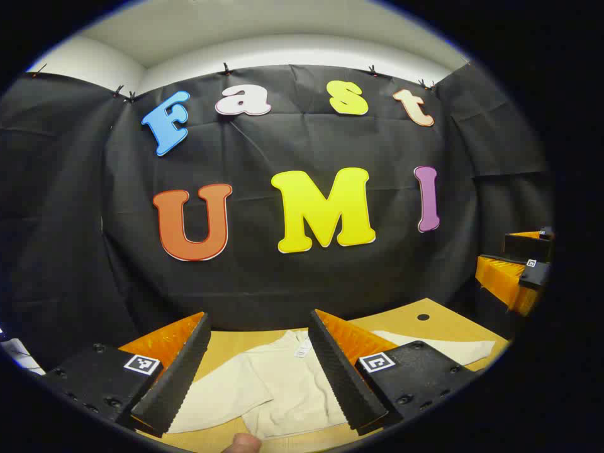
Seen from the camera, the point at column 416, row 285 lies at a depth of 74.4 centimetres.
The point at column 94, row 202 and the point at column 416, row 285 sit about 143.1 centimetres from each other.
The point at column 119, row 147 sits 54.5 centimetres from the camera.
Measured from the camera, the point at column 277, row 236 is 66.6 centimetres away.
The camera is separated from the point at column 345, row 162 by 71.0 centimetres.
